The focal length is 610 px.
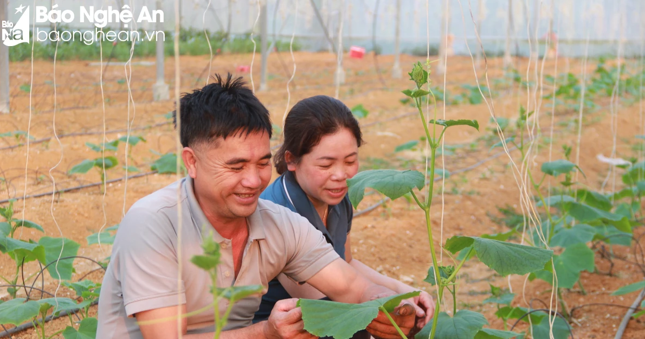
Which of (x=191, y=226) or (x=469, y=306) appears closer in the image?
(x=191, y=226)

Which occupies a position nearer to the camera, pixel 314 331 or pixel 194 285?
pixel 314 331

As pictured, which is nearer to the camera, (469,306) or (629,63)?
(469,306)

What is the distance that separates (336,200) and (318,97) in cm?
39

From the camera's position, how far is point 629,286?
2542 mm

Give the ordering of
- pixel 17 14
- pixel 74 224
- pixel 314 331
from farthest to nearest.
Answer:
pixel 17 14 > pixel 74 224 > pixel 314 331

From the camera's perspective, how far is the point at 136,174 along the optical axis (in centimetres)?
555

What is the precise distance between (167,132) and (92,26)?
23.3ft

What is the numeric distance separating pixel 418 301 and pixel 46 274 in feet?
7.62

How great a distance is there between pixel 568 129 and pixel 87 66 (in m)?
9.51

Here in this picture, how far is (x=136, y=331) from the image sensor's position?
167 cm

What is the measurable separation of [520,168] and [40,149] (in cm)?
503

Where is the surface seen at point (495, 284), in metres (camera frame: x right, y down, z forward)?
(1.09, 0.72, 3.85)

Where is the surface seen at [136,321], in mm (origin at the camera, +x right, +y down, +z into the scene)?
(-504, 413, 1662)

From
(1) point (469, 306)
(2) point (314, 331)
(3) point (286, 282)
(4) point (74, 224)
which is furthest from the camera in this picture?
(4) point (74, 224)

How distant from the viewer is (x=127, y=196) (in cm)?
487

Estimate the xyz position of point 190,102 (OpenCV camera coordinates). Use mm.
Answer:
(-374, -191, 1740)

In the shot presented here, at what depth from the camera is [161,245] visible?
1580 millimetres

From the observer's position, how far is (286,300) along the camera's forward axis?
5.26 feet

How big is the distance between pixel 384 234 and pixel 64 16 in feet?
31.9

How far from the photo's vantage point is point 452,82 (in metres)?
14.8

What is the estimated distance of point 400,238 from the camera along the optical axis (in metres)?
4.58

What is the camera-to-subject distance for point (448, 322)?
66.8 inches
